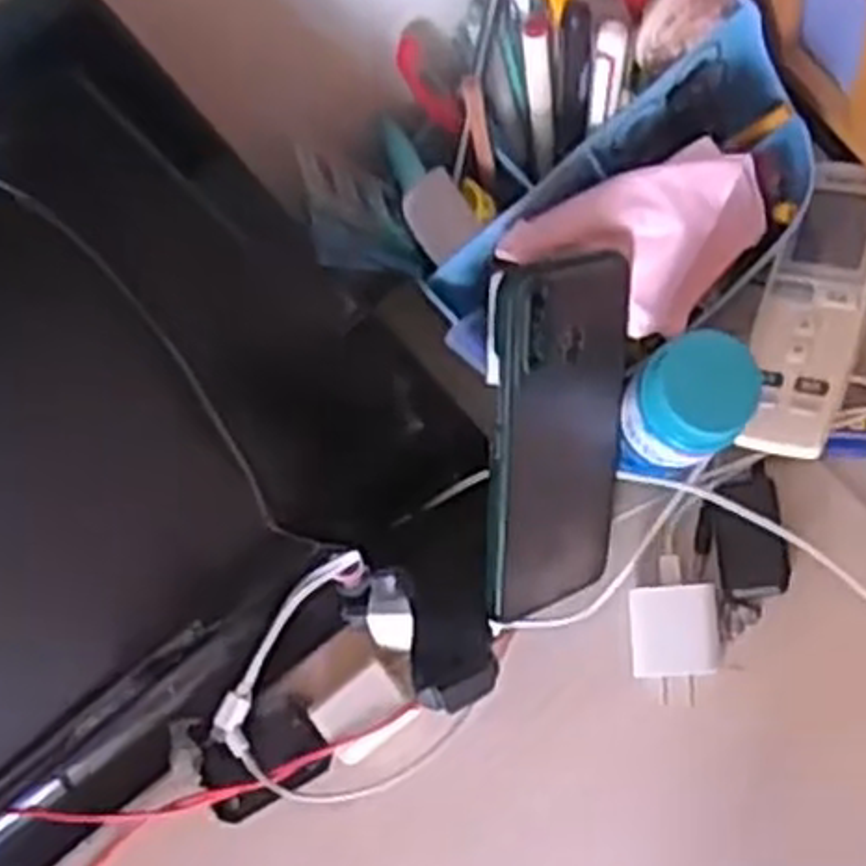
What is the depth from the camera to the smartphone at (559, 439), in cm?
56.8
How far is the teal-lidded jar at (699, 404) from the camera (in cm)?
58.2
